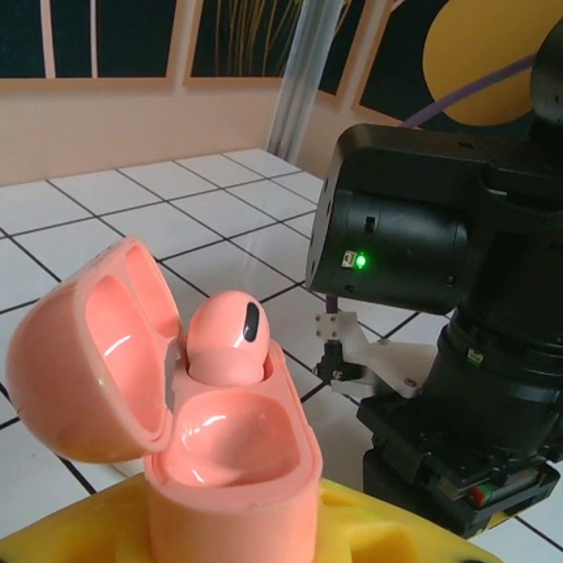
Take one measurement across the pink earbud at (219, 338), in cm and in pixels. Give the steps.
Physical size ≈ 1.4 cm
Edges: (187, 338), (268, 338)
Size in the image = 268 - 187 = 81 px
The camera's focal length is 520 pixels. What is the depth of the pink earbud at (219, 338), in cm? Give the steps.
Depth = focal length * physical size / size in the image = 520 * 1.4 / 81 = 9.0 cm
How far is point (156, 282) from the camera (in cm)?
10.0
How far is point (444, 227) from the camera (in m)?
0.192
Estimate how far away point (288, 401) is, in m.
0.076
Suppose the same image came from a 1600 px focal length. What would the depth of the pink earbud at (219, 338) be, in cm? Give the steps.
Depth = focal length * physical size / size in the image = 1600 * 1.4 / 81 = 27.7 cm
